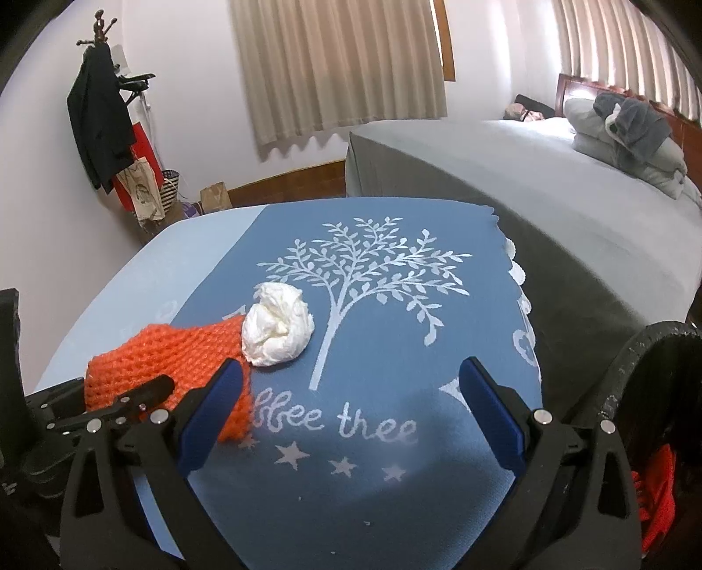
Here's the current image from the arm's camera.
The depth of pixel column 211, row 438 is 7.3 cm.
From pixel column 211, row 438 to pixel column 204, row 332 it is 13.3 cm.
The straight-line distance between pixel column 262, row 117 and pixel column 349, row 447 is 196.8 cm.
From where the picture was taken, pixel column 377, row 164 is about 112.6 cm away.
Pixel column 448, row 358 has a depth from the camera of 16.1 cm.
